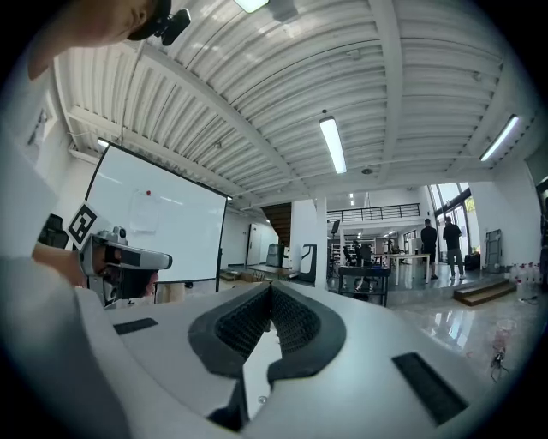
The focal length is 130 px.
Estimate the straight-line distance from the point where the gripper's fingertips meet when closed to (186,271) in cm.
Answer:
120.9

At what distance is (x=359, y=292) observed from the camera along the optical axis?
2.106 meters

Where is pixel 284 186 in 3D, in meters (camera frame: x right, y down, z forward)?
(0.350, -0.900, 3.600)

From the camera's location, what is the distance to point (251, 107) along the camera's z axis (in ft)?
4.581

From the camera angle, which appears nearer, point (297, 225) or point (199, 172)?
point (199, 172)

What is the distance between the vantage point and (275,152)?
2210mm

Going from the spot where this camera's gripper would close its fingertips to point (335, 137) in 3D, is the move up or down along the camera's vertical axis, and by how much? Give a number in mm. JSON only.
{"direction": "up", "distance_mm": 1079}

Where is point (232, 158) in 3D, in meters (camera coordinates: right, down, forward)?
(-0.837, -1.256, 2.503)

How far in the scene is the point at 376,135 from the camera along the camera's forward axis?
59.02 inches

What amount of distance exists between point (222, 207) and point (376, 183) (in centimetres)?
334.5

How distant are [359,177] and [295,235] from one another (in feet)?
7.678

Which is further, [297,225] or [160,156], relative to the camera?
[297,225]

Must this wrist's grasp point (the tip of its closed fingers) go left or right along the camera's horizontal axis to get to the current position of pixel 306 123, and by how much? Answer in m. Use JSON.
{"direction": "right", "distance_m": 0.493}

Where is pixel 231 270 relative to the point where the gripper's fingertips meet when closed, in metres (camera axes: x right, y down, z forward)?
(-1.552, 1.952, 4.512)

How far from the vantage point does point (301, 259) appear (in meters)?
3.687

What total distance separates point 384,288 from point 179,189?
378.9cm

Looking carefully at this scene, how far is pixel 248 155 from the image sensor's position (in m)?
2.402

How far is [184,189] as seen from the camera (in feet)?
3.292

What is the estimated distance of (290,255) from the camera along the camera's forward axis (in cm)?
357.7

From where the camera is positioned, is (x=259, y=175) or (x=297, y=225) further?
(x=297, y=225)

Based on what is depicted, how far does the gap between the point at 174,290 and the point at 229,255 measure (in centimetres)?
390.1

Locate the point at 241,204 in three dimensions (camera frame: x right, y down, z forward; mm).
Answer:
(-1193, -517, 4811)

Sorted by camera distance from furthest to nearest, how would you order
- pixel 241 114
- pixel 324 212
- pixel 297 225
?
pixel 297 225 → pixel 324 212 → pixel 241 114

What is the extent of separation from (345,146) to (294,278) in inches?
138.89

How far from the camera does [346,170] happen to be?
199.9 centimetres

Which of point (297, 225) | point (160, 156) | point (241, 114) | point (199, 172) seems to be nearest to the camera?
point (241, 114)

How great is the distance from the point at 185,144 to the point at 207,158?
553 millimetres
